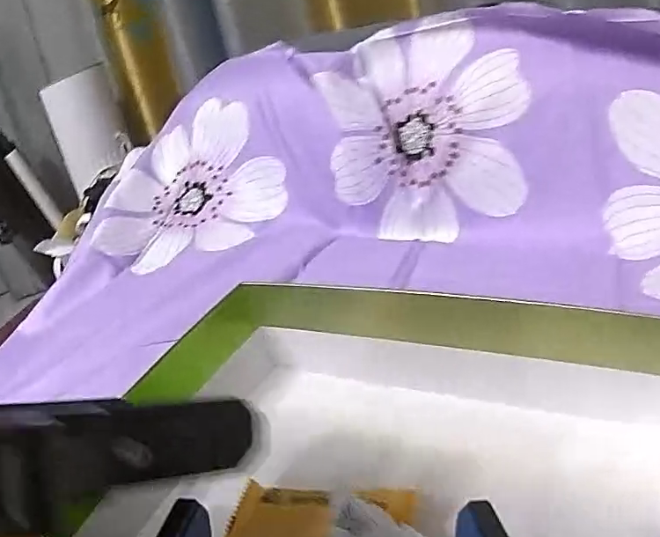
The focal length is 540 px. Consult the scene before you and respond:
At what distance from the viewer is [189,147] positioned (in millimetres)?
664

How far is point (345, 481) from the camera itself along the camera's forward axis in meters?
0.268

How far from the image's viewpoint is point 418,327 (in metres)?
0.291

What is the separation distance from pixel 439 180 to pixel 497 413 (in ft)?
0.929

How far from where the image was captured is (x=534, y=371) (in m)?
0.266

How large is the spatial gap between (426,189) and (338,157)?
0.101 meters

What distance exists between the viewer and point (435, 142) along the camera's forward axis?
0.503 meters

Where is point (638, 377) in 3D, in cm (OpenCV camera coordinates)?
(15.4, 4.8, 23.4)

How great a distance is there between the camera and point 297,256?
0.509 meters

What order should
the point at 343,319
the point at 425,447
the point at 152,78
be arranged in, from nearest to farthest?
the point at 425,447 → the point at 343,319 → the point at 152,78

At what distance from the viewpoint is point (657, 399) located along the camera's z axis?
23.2 centimetres

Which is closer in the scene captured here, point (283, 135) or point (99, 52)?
point (283, 135)

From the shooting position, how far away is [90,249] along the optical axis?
0.578 meters

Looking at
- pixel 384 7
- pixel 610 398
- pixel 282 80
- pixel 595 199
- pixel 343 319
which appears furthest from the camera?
pixel 384 7

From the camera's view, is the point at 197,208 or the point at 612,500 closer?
the point at 612,500

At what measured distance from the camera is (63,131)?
3.547ft

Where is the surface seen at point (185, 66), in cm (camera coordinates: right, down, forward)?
(-29.4, -42.8, 104.1)

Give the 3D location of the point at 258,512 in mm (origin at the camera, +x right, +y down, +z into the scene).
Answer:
(-33, 110, 225)

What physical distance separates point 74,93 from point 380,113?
0.832 meters

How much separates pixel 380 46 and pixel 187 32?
65.5 cm

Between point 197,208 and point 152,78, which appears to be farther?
point 152,78

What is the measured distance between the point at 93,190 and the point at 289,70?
1.251 ft

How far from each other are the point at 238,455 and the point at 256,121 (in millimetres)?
536
